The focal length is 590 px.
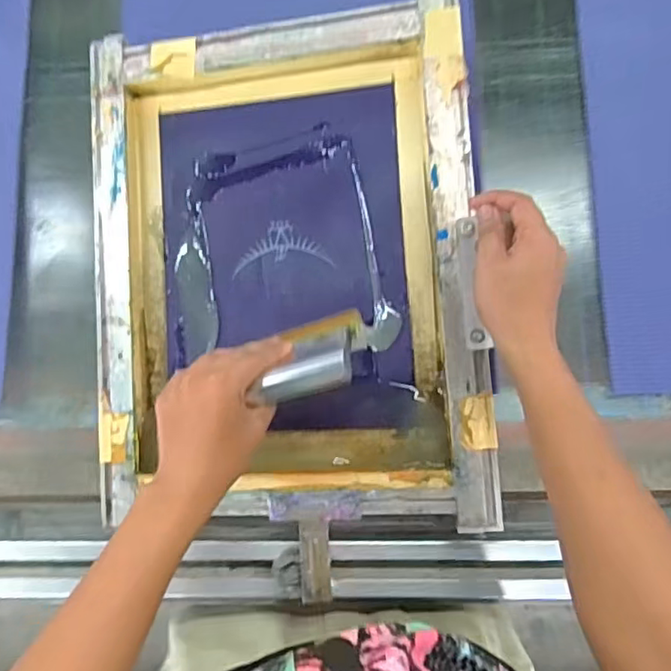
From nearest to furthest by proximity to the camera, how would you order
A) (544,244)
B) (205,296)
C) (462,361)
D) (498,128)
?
(544,244), (462,361), (205,296), (498,128)

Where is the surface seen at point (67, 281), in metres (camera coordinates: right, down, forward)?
(-0.291, -0.059, 0.621)

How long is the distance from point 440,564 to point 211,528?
0.744 feet

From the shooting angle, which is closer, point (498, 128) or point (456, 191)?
point (456, 191)

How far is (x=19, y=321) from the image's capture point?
60.5cm

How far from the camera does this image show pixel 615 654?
0.38 m

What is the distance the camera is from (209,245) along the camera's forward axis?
596 millimetres

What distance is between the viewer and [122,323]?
578mm

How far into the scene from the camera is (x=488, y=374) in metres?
0.54

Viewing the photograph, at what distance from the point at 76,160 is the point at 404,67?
36.6 centimetres

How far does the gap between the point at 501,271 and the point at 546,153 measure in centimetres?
24.7

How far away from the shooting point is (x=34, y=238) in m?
0.62

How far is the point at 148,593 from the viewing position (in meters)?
0.39

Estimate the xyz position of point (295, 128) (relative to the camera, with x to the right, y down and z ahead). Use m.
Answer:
(-0.042, -0.211, 0.599)

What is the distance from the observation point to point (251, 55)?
58.1 centimetres

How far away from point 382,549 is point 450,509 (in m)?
0.10

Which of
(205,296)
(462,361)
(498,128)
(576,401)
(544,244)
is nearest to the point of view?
(576,401)

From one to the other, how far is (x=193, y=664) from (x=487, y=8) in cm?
74.4

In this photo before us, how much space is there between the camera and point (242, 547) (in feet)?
1.90

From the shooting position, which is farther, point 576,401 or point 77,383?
point 77,383

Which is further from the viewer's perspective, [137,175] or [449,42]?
[137,175]

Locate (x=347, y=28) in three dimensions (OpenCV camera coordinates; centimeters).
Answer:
(1.1, -29.8, 57.3)

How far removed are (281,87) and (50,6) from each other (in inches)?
11.59
